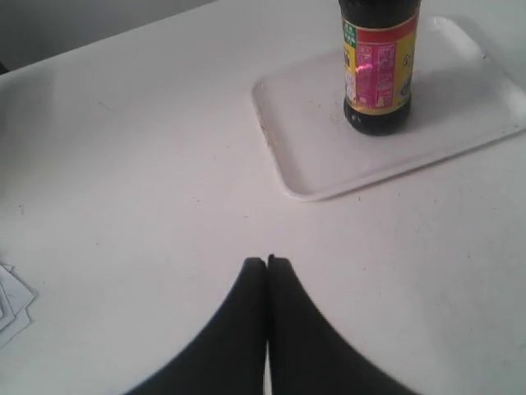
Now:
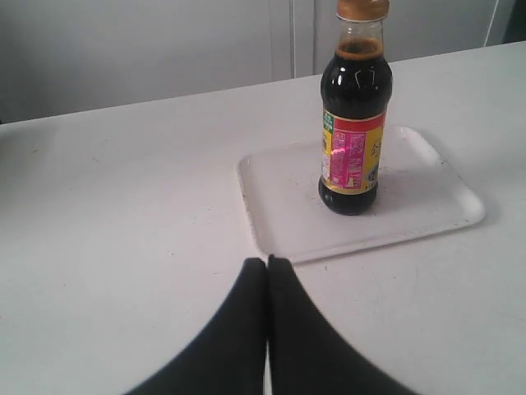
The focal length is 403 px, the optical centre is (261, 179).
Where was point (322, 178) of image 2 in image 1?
[347, 98]
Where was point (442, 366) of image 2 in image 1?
[493, 292]
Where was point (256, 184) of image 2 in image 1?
[275, 112]
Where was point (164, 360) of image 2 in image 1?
[206, 310]
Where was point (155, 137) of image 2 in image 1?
[158, 70]
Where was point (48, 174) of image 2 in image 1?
[57, 127]
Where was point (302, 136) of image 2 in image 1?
[319, 45]
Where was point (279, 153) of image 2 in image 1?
[295, 71]
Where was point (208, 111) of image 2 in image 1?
[210, 29]
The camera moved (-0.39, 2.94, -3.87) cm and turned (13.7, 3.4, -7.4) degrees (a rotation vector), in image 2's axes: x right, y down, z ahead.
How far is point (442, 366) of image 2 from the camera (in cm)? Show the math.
In image 1: (493, 292)
Lens distortion: small
Without the rotation = (493, 292) rotated by (-13.7, -3.4, 7.4) degrees = (462, 431)
Disparity in y = 431 - 366 = 65 px
Pixels from centre = 431 - 179 = 252 px
Depth = (focal length * move down - pixels from centre * move ahead) / disparity = (403 * 2.94 - 252 * (-3.87)) / 65 = (1184.82 - (-975.24)) / 65 = 2160.06 / 65 = 33.2 cm
